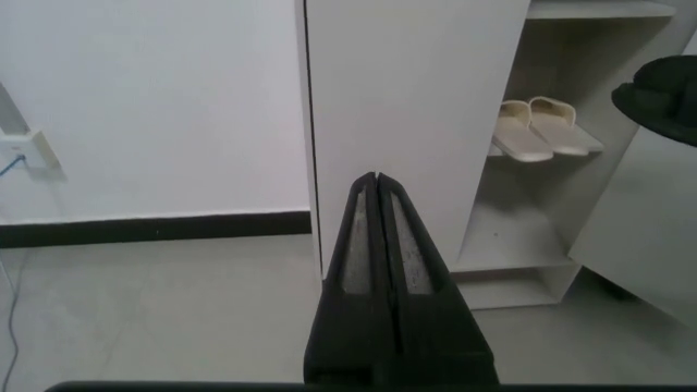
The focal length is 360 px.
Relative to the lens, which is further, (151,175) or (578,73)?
(151,175)

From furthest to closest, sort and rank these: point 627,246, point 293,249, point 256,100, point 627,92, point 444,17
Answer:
point 293,249
point 256,100
point 627,246
point 444,17
point 627,92

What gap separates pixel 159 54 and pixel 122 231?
435mm

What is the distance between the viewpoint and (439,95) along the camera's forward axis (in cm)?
42.2

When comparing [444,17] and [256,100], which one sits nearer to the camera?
[444,17]

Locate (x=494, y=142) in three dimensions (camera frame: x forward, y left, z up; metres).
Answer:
(0.575, -0.238, 0.094)

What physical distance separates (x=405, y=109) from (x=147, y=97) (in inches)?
19.92

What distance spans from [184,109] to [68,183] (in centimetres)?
32.7

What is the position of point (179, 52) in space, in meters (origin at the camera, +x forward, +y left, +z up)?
(0.621, 0.293, 0.258)

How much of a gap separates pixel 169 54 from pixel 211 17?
103mm

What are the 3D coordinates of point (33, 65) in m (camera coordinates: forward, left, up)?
(0.617, 0.544, 0.234)

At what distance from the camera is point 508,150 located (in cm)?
54.4

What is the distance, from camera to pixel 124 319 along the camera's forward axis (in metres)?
0.714

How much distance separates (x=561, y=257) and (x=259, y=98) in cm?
63.8

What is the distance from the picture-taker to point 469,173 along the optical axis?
49.9cm

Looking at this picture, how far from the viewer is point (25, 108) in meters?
0.660

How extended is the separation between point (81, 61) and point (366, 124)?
0.541 m

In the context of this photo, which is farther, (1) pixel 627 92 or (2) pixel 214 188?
(2) pixel 214 188

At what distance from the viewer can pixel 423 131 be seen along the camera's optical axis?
1.475ft

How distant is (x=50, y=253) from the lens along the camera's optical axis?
84.1 cm

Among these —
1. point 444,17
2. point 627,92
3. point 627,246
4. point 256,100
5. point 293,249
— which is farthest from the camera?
point 293,249

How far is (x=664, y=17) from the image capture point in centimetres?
46.3

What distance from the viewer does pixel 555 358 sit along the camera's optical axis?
0.661 meters
